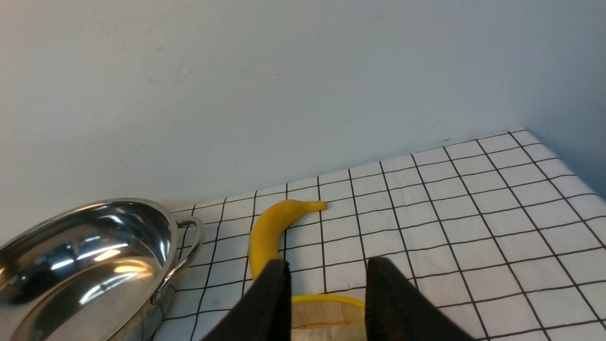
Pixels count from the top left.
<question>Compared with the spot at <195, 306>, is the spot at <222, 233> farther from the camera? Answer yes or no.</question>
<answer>Yes.</answer>
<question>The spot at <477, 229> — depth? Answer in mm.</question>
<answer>484</answer>
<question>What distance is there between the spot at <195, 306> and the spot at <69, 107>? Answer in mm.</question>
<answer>321</answer>
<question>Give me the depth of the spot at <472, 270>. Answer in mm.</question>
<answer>442</answer>
